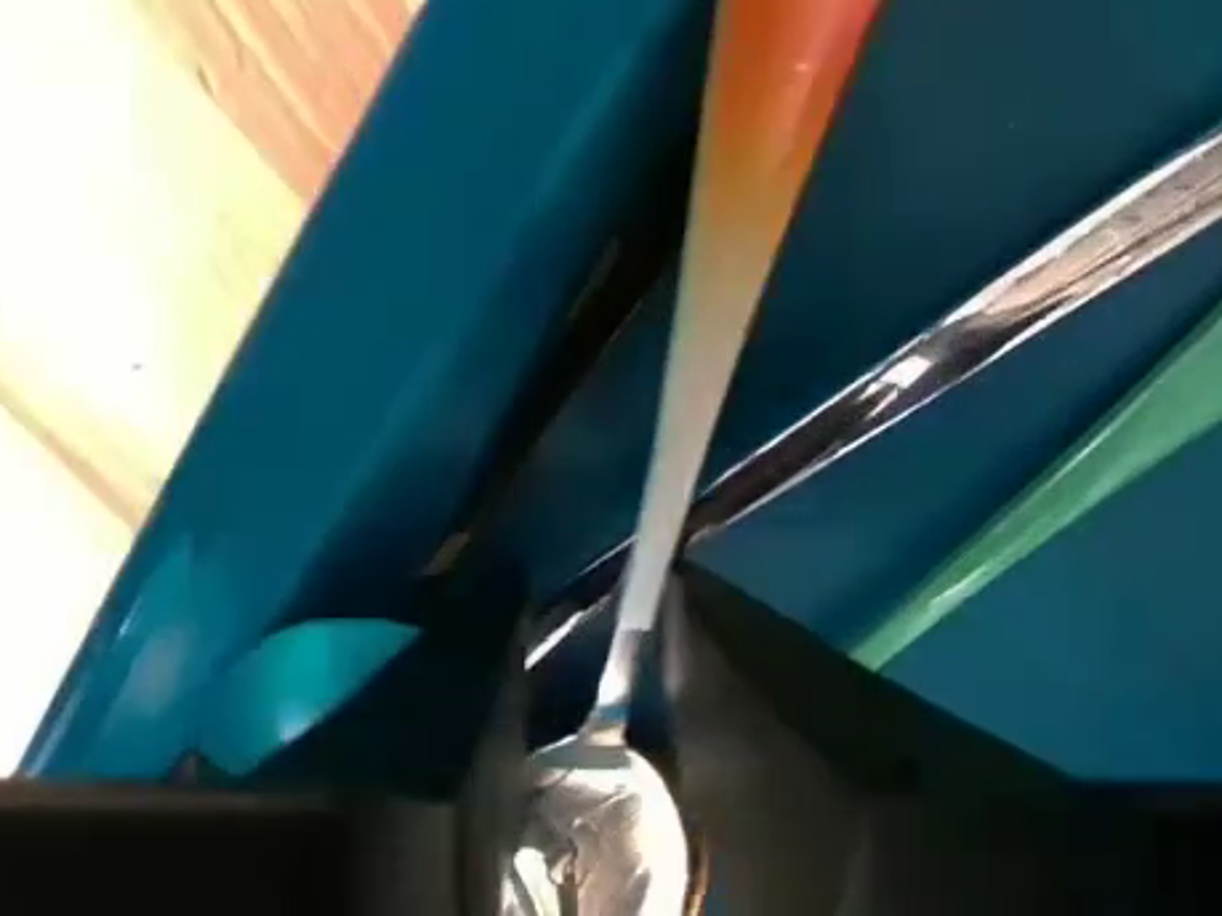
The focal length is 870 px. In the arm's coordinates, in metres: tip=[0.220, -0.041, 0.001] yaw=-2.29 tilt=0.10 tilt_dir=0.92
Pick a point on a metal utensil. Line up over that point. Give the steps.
Metal utensil: at (1047, 262)
Where the gripper would land: (601, 581)
Error right in the picture ≈ 0.050 m
Error up in the picture ≈ 0.041 m
Picture right, in the arm's axes = (cos(yaw), sin(yaw)) = (cos(-2.29), sin(-2.29)) = (-0.659, -0.752)
Picture up, in the arm's axes = (-sin(yaw), cos(yaw)) = (0.752, -0.659)
Move = error right · picture right + error up · picture up = 0.050 · (-0.659, -0.752) + 0.041 · (0.752, -0.659) = (-0.002, -0.065) m
New position = tip + move = (0.220, -0.041) + (-0.002, -0.065) = (0.218, -0.106) m
Distance to move = √((-0.002)² + (-0.065)²) = 0.065 m
Lined up before moving (within 0.02 m)? 0.065 ≥ 0.02, so no
